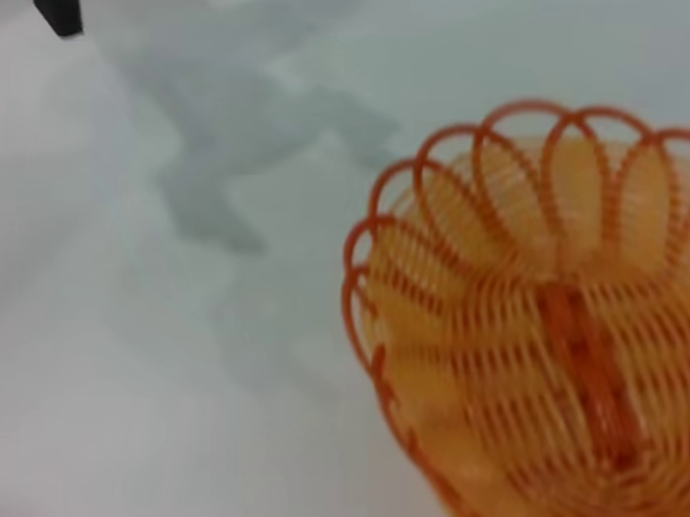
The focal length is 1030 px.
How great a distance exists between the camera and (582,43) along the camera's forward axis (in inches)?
19.74

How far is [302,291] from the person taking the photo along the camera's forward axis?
0.40 metres

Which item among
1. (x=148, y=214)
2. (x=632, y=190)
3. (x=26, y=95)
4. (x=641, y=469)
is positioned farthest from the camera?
(x=26, y=95)

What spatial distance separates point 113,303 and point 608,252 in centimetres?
19.2

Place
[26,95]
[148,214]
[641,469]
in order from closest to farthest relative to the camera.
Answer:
[641,469] → [148,214] → [26,95]

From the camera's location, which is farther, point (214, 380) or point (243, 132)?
point (243, 132)

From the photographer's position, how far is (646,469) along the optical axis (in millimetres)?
305

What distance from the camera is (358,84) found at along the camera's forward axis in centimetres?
50.4

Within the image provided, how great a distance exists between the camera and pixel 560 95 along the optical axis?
18.62 inches

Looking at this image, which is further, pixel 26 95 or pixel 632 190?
pixel 26 95

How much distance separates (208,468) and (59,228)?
0.510 feet

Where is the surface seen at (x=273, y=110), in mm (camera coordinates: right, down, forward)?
(-34, -70, 499)

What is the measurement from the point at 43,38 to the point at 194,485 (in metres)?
0.33

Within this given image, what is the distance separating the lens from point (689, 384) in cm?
32.3

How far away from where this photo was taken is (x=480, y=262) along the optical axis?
1.219 feet

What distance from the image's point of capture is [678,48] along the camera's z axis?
48.6 centimetres

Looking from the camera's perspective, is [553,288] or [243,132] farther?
[243,132]

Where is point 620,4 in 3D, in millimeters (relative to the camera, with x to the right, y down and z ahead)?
(140, -130, 522)

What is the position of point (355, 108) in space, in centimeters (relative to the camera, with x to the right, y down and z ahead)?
(0.5, -7.1, 49.0)

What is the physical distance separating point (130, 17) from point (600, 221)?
1.063ft

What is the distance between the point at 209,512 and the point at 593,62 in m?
0.28

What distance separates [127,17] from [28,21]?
5.7 centimetres

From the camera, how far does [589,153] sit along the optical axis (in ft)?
1.19
